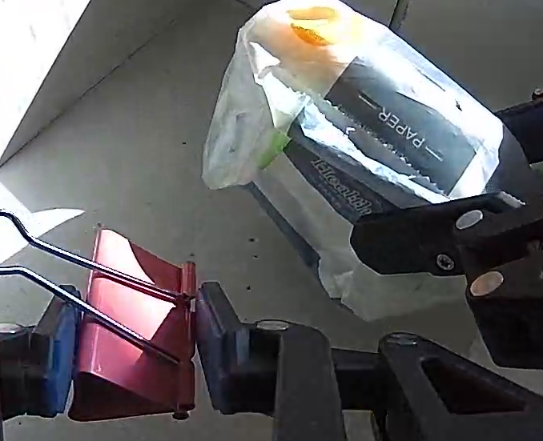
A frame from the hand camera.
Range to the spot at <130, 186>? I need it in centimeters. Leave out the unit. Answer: 24.0
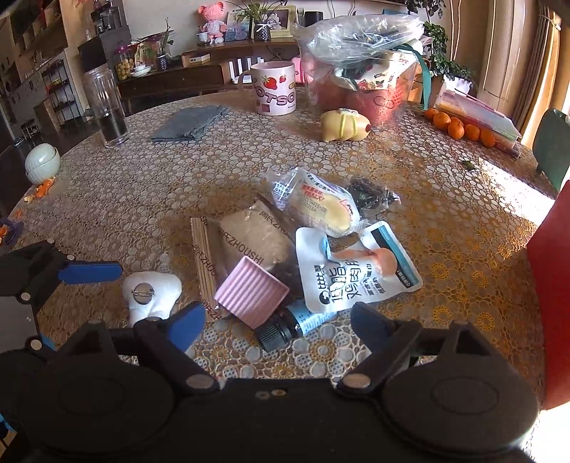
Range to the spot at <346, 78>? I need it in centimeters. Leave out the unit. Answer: 34.8
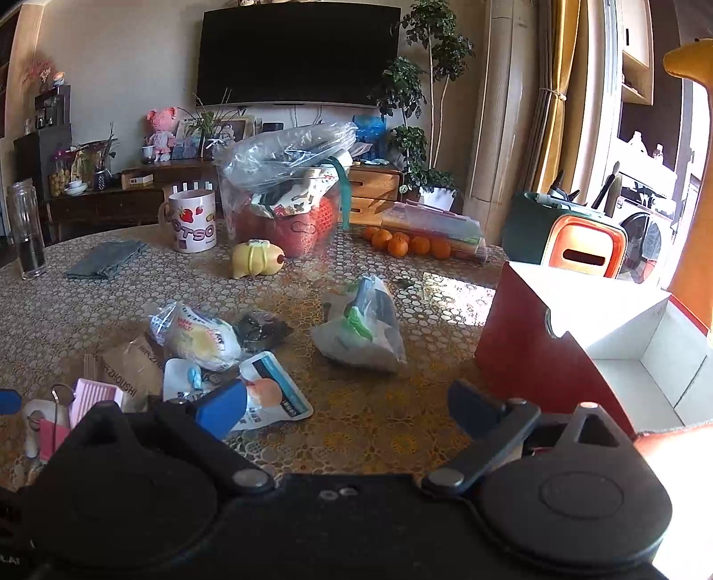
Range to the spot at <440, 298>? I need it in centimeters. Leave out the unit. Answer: 43.5
